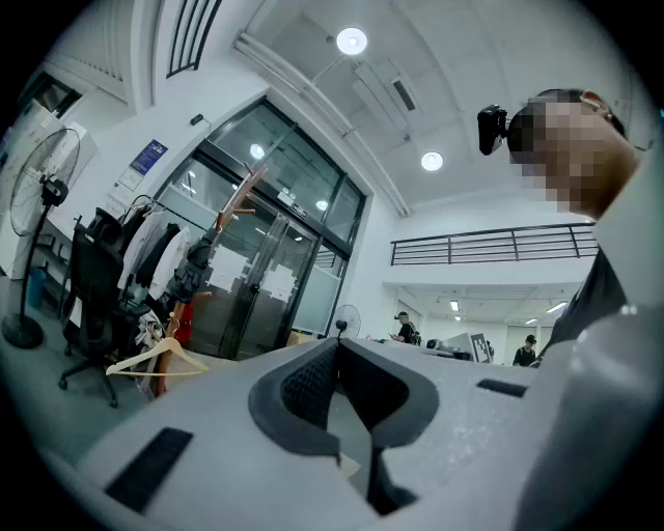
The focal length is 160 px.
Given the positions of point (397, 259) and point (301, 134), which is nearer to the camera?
point (301, 134)

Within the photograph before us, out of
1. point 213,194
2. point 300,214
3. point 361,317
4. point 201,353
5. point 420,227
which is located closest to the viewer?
point 201,353

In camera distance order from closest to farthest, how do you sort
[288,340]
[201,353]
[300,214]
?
[201,353] → [288,340] → [300,214]

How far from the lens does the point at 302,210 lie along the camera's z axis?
2.579 metres

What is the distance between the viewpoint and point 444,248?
3.326 meters

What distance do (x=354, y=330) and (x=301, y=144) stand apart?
383.4 centimetres

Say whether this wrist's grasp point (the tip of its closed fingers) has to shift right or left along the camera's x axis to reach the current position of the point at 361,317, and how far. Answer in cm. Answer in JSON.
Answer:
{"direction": "right", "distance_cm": 61.7}

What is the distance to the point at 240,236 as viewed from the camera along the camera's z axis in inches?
77.83

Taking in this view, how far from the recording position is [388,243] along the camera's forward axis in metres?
4.271

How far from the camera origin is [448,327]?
232.07 inches

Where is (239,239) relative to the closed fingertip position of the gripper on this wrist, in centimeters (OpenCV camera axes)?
(-131.9, -39.9, 185.6)

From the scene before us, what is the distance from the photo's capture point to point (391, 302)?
4.418m

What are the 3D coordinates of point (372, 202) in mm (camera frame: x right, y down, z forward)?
(1002, -1573, 3803)

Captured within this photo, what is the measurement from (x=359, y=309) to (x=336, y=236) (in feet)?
5.404

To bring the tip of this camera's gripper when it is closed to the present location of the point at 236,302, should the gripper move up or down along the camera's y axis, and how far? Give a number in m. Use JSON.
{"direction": "down", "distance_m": 0.468}

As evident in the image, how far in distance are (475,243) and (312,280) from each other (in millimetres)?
3747

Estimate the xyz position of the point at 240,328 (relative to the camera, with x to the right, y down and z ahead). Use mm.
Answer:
(-1303, 897, 1904)

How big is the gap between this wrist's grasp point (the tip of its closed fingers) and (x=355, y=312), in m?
2.815

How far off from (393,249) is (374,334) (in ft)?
7.791

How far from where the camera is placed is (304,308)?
2741 mm

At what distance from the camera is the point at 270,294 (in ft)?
7.353

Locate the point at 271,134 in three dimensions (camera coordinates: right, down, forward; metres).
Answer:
(-1.159, -2.411, 2.302)

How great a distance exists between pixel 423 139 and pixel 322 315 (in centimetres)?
455.5

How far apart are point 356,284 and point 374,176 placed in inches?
108.11

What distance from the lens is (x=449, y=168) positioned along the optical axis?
3.096m

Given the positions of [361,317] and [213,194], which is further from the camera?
[361,317]

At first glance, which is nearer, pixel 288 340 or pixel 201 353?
pixel 201 353
